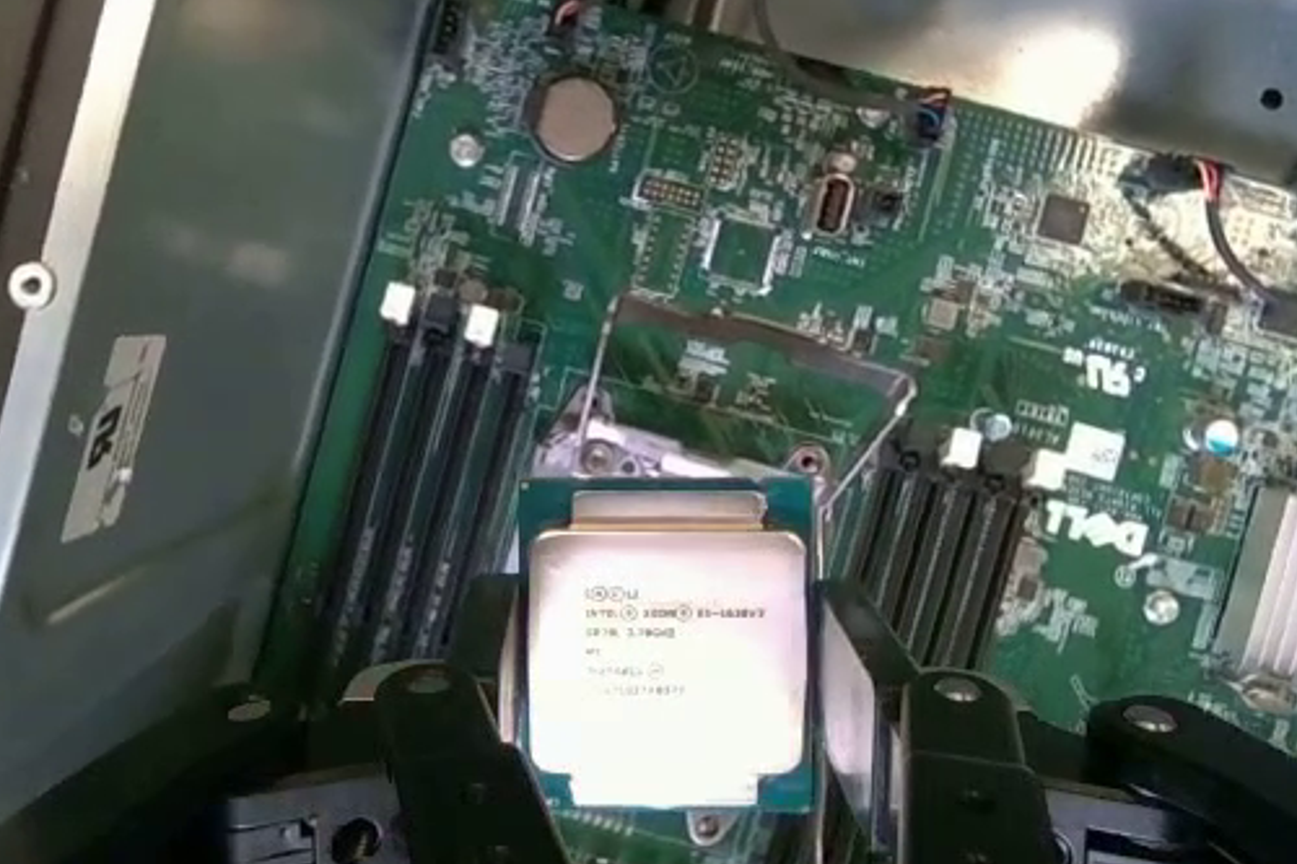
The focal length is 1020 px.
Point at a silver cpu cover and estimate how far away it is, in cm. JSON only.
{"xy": [670, 629], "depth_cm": 14.1}
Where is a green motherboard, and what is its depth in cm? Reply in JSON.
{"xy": [1023, 265], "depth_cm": 24.8}
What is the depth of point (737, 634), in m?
0.140
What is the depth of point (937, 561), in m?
0.246
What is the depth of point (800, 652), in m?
0.140
